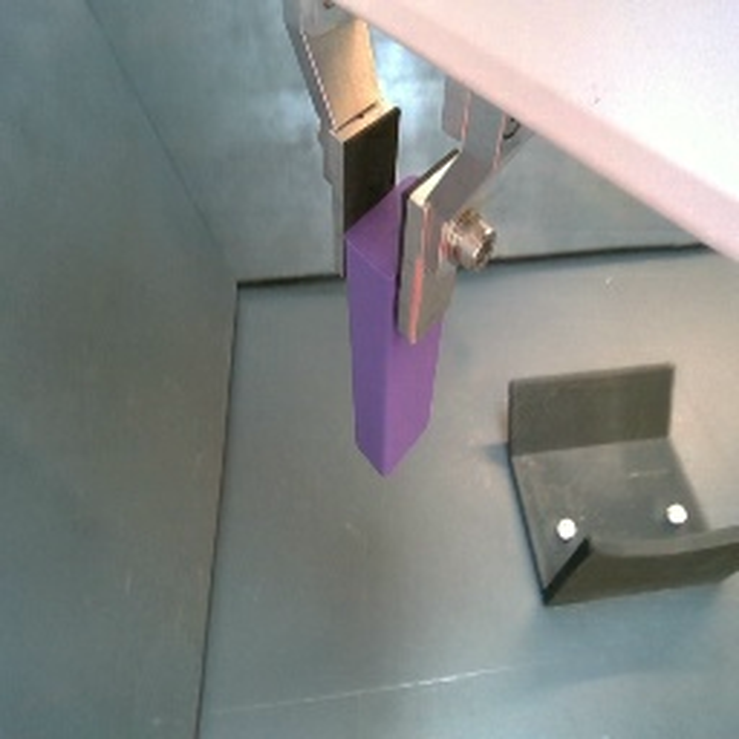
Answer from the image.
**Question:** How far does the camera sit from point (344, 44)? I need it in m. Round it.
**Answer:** 0.12 m

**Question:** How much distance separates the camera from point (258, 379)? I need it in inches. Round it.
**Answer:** 14 in

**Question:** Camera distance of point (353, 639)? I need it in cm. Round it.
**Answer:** 27 cm

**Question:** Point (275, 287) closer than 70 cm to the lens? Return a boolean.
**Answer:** true

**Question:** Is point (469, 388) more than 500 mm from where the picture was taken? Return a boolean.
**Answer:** false

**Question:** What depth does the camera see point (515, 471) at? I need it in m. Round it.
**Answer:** 0.32 m

